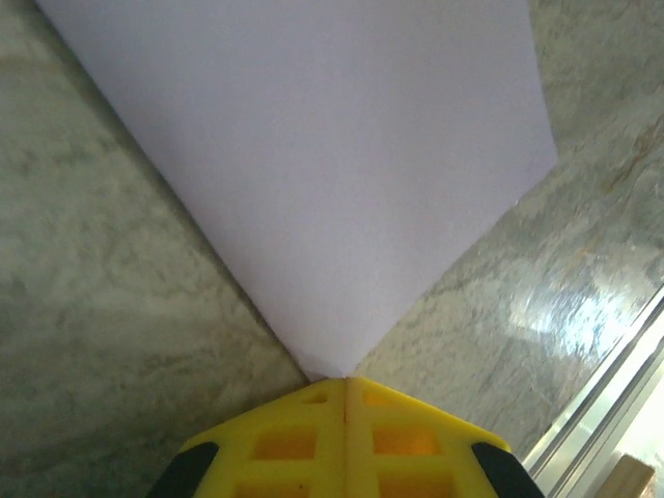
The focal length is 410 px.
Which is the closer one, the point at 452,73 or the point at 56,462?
the point at 56,462

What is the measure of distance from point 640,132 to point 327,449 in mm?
168

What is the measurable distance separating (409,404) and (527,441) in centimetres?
10.8

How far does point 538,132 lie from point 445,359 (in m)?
0.071

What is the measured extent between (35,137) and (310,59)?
0.045 m

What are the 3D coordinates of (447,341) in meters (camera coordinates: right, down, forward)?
(0.031, 0.026, 0.113)

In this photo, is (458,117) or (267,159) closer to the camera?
(267,159)

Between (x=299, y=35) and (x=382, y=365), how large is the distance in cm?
7.5

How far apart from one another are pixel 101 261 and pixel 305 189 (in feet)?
0.121

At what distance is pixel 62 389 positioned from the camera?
0.202ft

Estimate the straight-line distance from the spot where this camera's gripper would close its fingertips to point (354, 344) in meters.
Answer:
0.013

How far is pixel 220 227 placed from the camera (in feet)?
0.231

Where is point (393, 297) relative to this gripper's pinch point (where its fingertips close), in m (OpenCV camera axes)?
(0.012, -0.024, 0.005)

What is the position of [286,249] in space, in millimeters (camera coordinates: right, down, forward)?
(-10, 0, 79)

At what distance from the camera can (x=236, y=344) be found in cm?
7.7

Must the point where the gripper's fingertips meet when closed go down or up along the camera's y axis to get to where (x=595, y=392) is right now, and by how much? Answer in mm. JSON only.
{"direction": "down", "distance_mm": 31}

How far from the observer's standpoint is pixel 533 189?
4.80 inches

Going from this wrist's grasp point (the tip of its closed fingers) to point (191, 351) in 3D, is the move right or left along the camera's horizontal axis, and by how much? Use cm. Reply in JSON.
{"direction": "left", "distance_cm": 2.7}

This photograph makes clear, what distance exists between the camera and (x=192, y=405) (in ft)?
0.244

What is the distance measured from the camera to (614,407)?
203mm

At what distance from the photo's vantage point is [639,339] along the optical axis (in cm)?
20.5

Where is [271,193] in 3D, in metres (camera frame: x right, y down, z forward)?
(-0.012, -0.010, 0.074)

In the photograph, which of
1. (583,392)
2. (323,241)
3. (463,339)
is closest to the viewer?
(323,241)

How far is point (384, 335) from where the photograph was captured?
0.324 feet

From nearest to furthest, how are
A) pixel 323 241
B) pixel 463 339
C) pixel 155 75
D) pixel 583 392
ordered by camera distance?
pixel 155 75 < pixel 323 241 < pixel 463 339 < pixel 583 392

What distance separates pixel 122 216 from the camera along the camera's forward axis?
2.42 inches

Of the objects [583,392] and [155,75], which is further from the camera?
[583,392]
